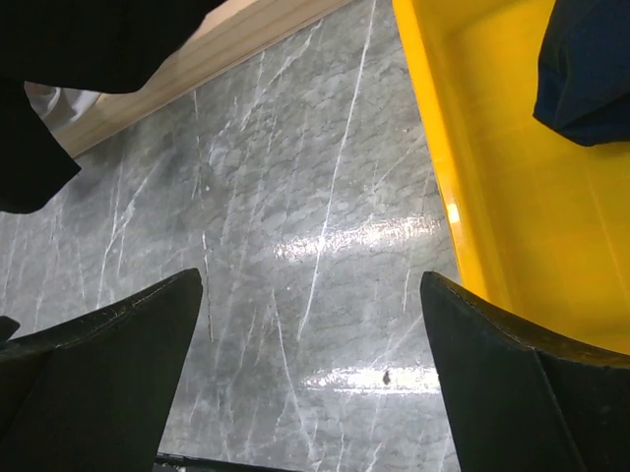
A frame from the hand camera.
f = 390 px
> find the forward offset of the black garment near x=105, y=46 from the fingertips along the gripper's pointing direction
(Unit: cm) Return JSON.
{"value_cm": 25.4}
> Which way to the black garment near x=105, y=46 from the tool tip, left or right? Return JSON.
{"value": "left"}
